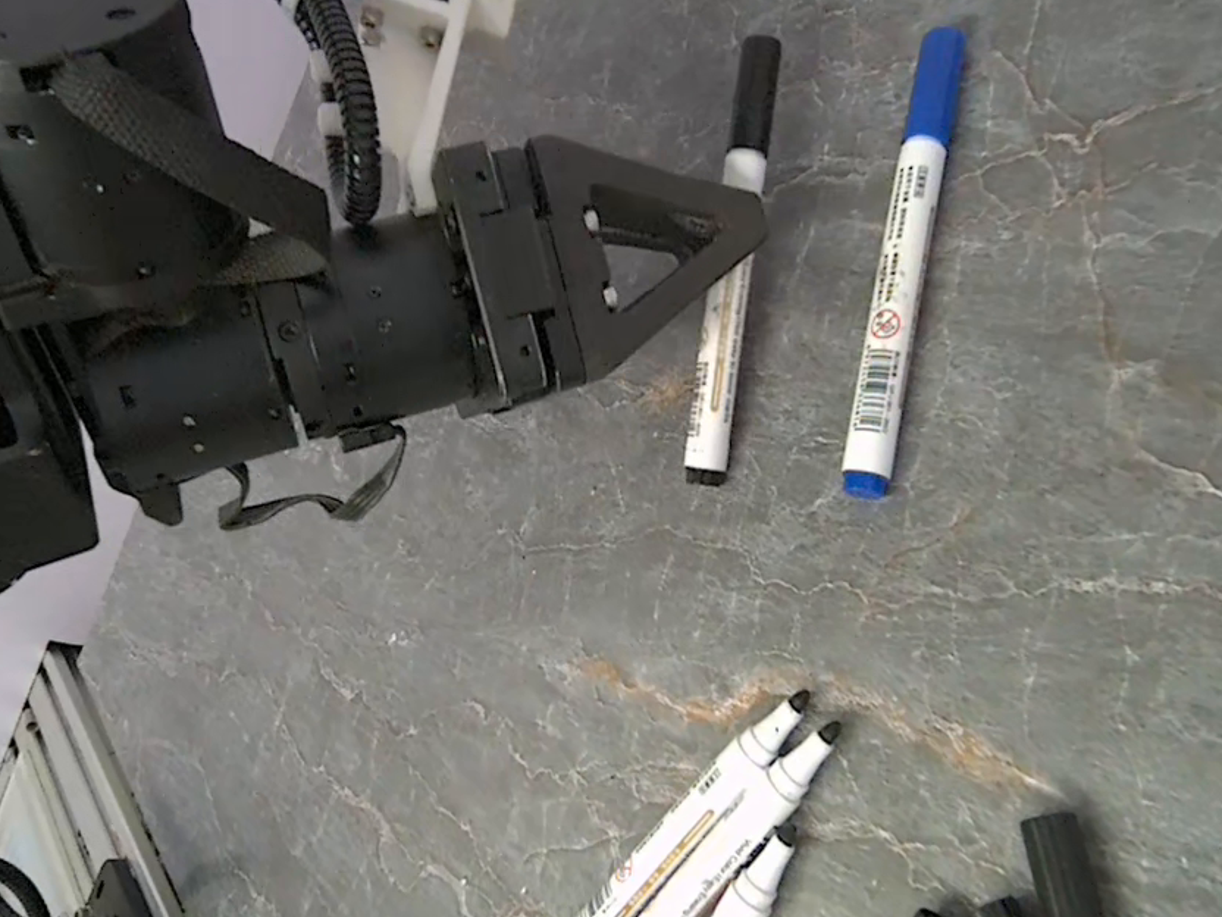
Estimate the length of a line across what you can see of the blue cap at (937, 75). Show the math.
Actual size ≈ 3.4 cm
Edges: (928, 137), (946, 26)
Size in pixels = √((946 − 928)² + (137 − 26)²) = 112 px
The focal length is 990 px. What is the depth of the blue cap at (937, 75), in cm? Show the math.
Distance from the camera = focal length × actual size / size in pixels = 990 × 3.4 / 112 = 30.1 cm
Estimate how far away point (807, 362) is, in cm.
32.5
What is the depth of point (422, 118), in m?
0.298
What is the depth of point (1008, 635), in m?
0.263
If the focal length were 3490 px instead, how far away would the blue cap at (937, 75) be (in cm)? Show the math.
Distance from the camera = focal length × actual size / size in pixels = 3490 × 3.4 / 112 = 105.9 cm
